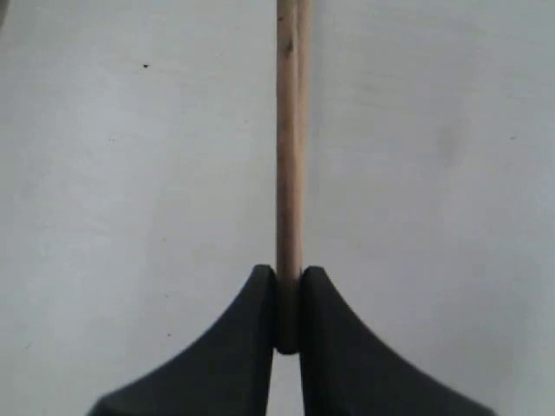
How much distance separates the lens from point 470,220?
20.3cm

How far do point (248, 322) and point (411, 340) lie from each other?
14.6cm

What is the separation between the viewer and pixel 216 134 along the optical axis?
0.596 feet

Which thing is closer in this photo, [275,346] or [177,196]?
[275,346]

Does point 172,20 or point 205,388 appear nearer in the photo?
point 205,388

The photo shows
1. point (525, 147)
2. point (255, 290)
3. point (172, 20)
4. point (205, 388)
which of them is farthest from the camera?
point (525, 147)

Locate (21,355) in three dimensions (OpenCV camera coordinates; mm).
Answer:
(-106, 68, 179)

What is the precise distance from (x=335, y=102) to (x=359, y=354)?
132 mm

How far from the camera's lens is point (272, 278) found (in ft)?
0.362

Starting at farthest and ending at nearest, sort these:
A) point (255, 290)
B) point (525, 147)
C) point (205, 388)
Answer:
1. point (525, 147)
2. point (255, 290)
3. point (205, 388)

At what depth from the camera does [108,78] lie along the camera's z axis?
173 mm

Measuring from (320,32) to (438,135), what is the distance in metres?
0.071

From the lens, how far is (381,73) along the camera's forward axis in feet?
0.621

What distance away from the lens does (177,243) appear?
184 millimetres

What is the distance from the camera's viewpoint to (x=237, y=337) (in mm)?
79

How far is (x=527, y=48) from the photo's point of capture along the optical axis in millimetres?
198

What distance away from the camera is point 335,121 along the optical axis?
189 millimetres

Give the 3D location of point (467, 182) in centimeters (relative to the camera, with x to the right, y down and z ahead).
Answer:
(8.9, -0.4, 20.1)

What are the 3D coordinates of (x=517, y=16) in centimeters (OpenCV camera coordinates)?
(10.9, -7.9, 19.5)

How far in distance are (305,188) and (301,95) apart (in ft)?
0.132

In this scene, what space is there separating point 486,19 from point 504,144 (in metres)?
0.057

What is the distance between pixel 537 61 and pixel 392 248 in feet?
0.358

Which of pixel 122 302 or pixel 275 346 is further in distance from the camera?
pixel 122 302
